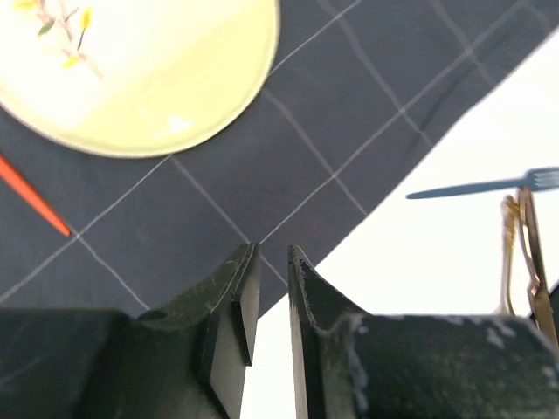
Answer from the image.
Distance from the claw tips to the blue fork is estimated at 12.6 inches.
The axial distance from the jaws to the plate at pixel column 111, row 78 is 5.5 inches.
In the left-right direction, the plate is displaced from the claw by 4.6 inches left.
